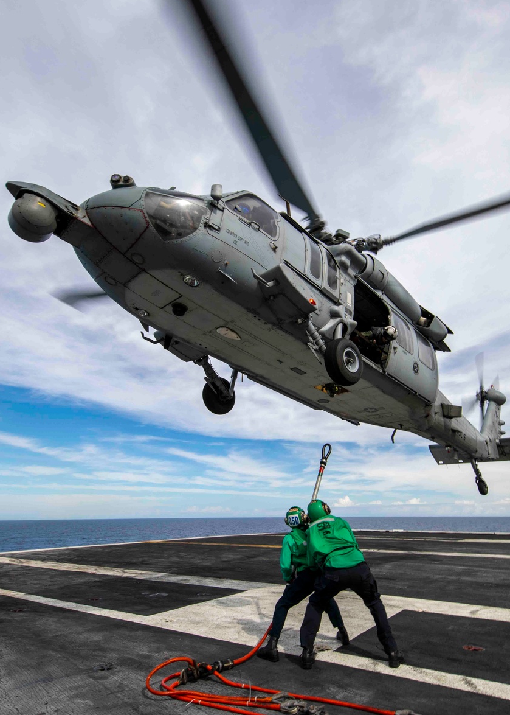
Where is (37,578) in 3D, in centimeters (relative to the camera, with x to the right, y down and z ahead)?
(-562, 573, 1125)

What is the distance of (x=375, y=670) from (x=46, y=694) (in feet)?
10.6

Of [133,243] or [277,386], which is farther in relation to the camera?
[277,386]

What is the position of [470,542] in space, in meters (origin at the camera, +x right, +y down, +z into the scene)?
(8.77, 7.51, 16.94)

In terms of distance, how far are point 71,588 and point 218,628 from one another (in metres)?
5.34

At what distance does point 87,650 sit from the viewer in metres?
5.27

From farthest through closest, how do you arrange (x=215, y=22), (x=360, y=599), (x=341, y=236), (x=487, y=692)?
(x=341, y=236) > (x=360, y=599) > (x=215, y=22) > (x=487, y=692)

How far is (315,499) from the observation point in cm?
597

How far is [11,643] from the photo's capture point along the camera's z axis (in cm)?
572

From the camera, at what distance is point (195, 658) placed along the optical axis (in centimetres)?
477

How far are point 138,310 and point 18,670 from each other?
21.0 feet

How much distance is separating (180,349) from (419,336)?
7.69 metres

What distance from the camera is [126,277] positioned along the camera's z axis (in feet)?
28.4

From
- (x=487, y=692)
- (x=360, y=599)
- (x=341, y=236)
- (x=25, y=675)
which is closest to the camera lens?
(x=487, y=692)

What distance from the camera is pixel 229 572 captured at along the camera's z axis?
1089 centimetres

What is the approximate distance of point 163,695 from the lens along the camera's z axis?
12.5 ft

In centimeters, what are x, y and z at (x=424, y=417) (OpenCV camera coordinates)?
(553, 193, 1383)

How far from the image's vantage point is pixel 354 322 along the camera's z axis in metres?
10.5

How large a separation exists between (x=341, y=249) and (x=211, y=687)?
31.0 feet

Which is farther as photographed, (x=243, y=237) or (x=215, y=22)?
(x=243, y=237)

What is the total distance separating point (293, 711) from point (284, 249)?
26.5 feet

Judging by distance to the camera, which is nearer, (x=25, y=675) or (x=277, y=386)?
(x=25, y=675)

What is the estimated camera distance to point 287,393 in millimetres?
12331
